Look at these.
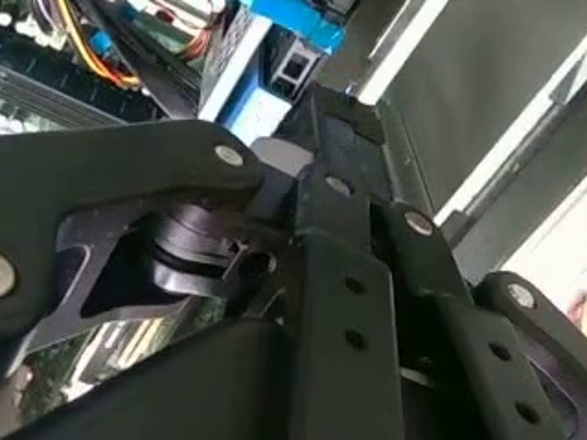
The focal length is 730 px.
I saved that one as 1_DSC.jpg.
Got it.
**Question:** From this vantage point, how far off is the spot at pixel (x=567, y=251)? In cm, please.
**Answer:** 46.8

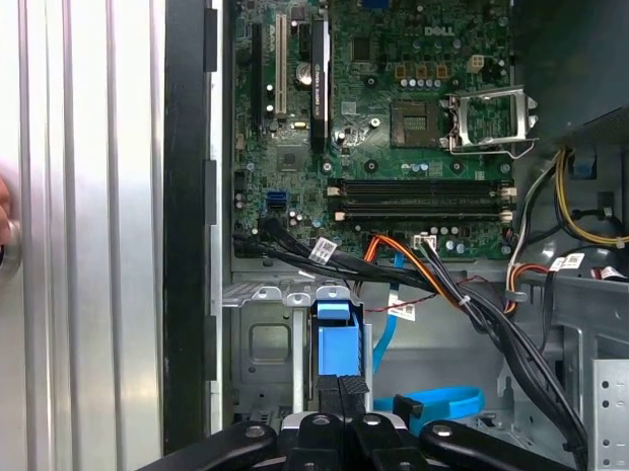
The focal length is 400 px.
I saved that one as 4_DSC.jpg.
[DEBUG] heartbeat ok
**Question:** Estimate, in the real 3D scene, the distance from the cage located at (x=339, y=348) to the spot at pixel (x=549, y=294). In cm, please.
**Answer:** 17.4

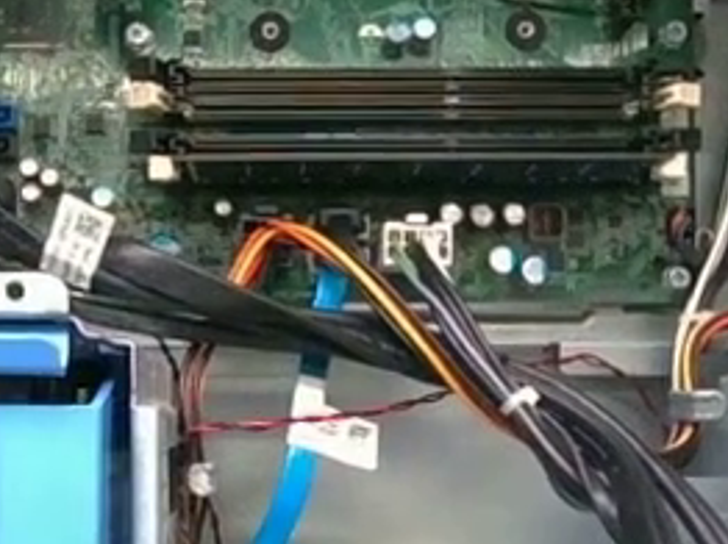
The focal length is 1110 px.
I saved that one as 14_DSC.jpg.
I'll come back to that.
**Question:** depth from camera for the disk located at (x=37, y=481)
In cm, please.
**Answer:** 17.5

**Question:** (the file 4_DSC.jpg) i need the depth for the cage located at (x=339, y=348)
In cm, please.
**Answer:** 20.9

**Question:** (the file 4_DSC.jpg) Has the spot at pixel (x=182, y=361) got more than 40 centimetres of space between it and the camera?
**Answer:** No.

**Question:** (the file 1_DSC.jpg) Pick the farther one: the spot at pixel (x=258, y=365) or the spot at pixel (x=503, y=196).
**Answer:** spot at pixel (x=503, y=196)

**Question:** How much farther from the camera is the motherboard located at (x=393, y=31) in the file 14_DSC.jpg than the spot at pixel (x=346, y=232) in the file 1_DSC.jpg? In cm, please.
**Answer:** 21.7

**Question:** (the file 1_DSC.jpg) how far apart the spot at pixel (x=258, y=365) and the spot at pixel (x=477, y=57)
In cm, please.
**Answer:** 24.6

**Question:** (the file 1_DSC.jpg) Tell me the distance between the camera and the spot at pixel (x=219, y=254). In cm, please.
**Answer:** 11.0

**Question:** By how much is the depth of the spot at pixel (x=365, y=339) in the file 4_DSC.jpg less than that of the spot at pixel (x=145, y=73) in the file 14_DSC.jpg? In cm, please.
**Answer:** 9.2

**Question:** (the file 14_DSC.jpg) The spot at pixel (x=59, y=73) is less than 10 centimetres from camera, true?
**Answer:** No.

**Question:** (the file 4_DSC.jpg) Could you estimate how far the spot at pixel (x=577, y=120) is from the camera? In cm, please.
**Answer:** 28.3

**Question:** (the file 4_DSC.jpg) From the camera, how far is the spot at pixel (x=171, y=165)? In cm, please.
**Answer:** 19.3

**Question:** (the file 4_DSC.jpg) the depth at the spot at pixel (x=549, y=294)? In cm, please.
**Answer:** 28.6

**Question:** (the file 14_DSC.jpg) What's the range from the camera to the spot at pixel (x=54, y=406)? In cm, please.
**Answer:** 17.9

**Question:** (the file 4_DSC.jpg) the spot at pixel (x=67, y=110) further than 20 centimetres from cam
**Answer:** Yes.

